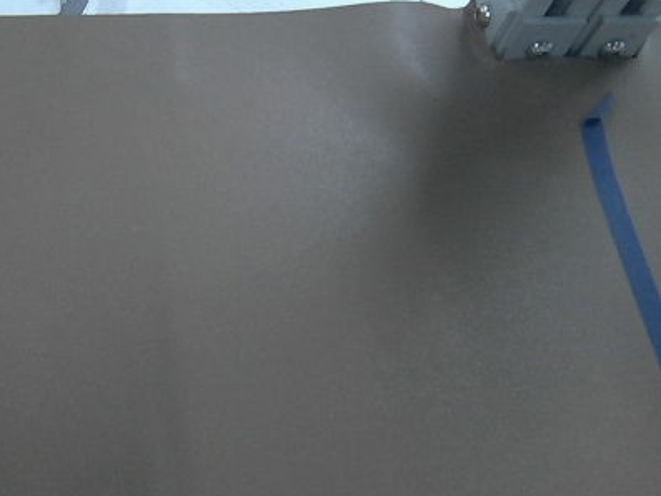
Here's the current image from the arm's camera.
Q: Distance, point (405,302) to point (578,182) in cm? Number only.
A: 9.1
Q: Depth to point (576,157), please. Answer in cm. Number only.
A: 31.3
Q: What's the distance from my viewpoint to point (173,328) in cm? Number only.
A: 24.5
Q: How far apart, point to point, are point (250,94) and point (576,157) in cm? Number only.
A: 13.0
